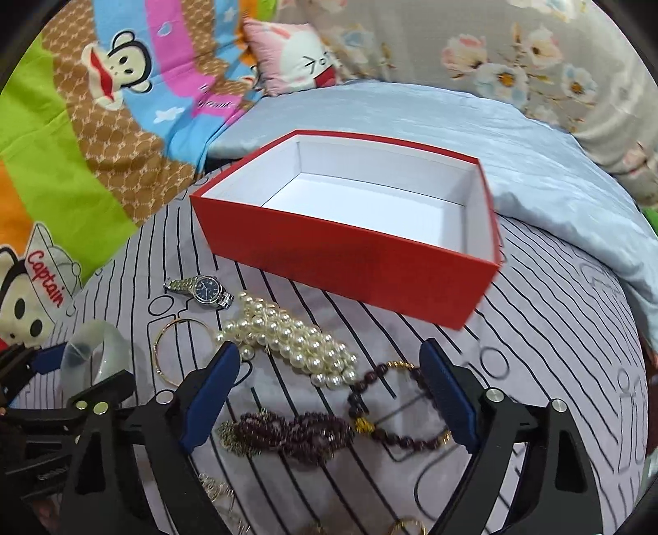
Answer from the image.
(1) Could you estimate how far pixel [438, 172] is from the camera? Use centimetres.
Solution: 25.6
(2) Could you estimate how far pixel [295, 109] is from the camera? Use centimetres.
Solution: 48.8
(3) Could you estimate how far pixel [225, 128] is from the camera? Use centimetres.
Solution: 41.7
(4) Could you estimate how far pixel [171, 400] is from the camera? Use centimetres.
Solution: 6.5
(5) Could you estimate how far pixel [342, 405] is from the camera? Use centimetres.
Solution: 13.5
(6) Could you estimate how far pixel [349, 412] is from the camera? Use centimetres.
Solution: 13.1
